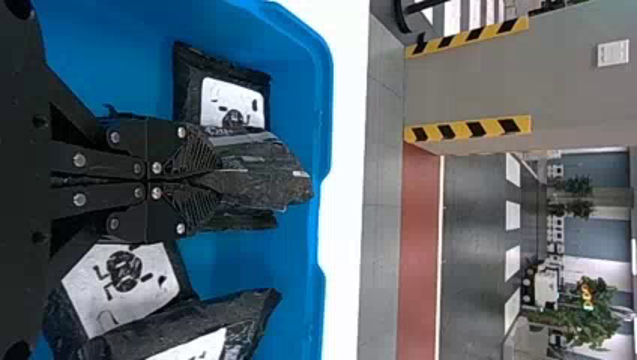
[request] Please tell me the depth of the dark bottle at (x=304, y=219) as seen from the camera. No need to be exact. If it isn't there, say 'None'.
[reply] None
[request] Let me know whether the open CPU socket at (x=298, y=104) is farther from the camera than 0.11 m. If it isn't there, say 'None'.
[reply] None
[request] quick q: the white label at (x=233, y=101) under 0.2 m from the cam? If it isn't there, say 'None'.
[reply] no
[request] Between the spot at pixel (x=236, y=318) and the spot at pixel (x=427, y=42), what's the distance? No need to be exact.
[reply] 2.4 m
